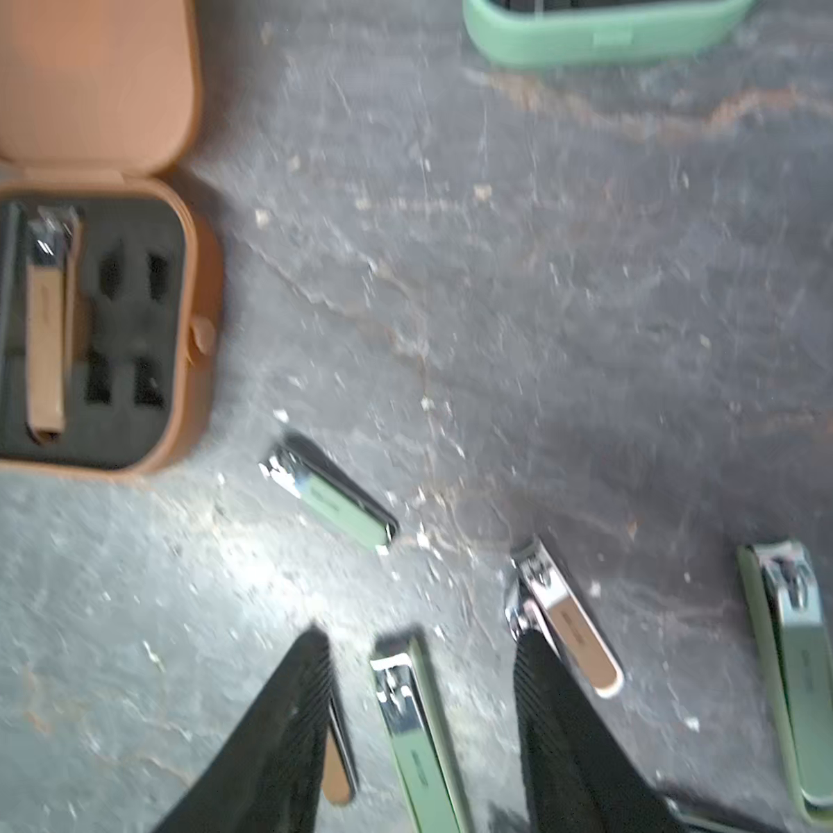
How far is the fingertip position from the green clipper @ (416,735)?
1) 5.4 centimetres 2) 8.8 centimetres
2)
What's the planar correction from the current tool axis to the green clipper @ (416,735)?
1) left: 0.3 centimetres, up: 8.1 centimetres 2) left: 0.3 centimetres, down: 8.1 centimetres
2)
